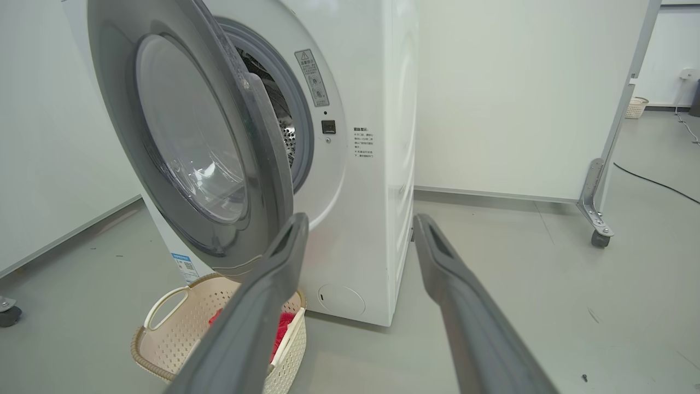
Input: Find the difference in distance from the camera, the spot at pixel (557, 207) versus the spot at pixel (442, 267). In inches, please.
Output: Depth difference is 36.4 inches.
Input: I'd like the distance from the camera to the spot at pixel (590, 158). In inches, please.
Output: Around 33.9 inches.
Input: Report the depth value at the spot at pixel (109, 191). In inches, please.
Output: Around 44.0 inches.
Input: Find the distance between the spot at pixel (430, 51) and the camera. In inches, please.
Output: That's 33.3 inches.
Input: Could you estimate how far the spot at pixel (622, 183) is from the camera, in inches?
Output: It's 44.2 inches away.
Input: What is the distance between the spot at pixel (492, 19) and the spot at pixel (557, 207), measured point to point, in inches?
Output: approx 28.2 inches
